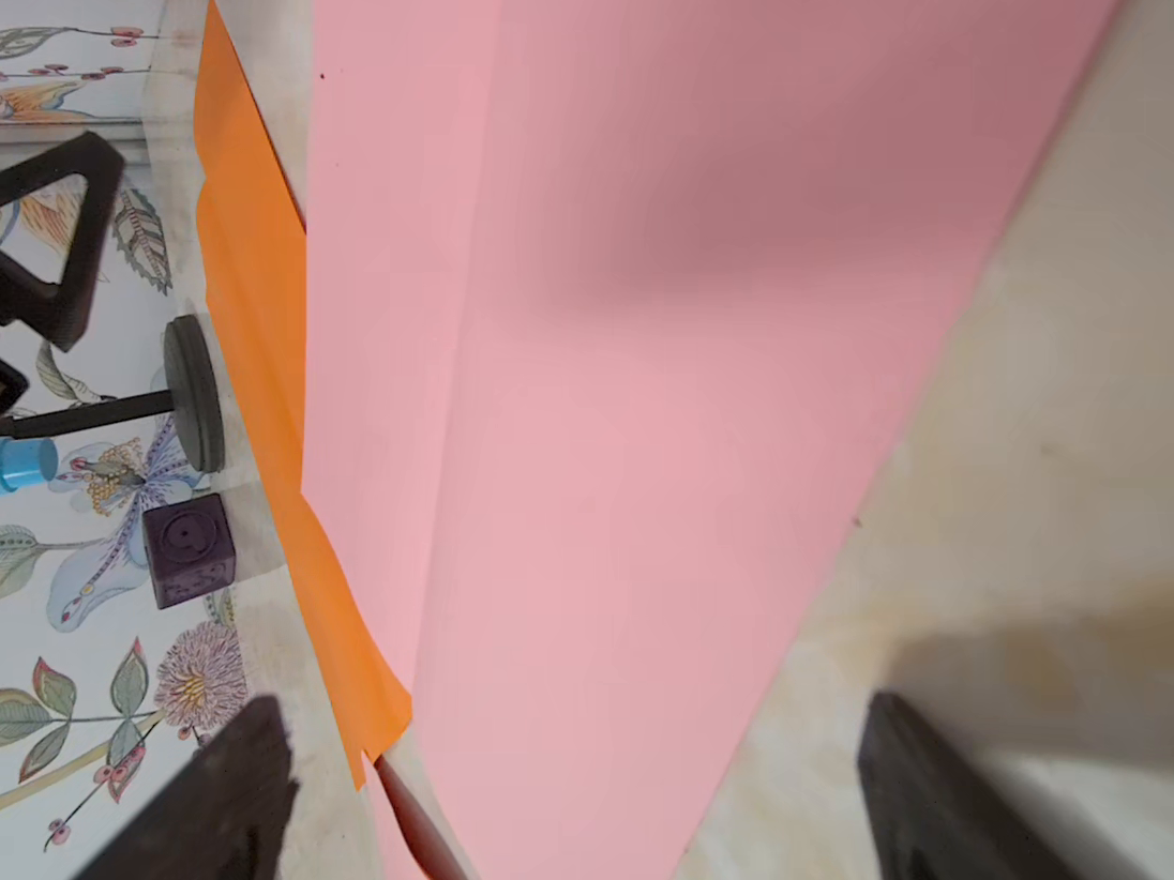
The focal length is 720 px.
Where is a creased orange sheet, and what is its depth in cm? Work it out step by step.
Position in the image: (249, 225)
Opposite edges: (203, 35), (368, 760)
Apparent span = √((368 − 203)² + (760 − 35)²) = 744 px
Actual span ≈ 32.7 cm
Depth = focal length × actual span / apparent span = 720 × 32.7 / 744 = 31.6 cm
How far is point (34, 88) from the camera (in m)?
0.51
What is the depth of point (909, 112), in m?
0.08
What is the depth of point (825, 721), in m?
0.10
